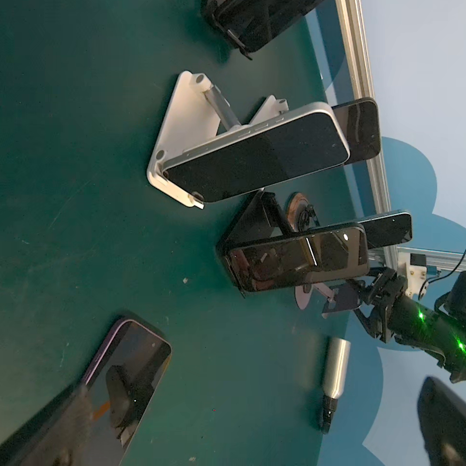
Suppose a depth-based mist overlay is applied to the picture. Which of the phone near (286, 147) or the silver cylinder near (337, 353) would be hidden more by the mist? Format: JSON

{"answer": "the silver cylinder"}

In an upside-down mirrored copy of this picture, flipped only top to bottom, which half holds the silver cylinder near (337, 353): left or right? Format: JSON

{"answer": "right"}

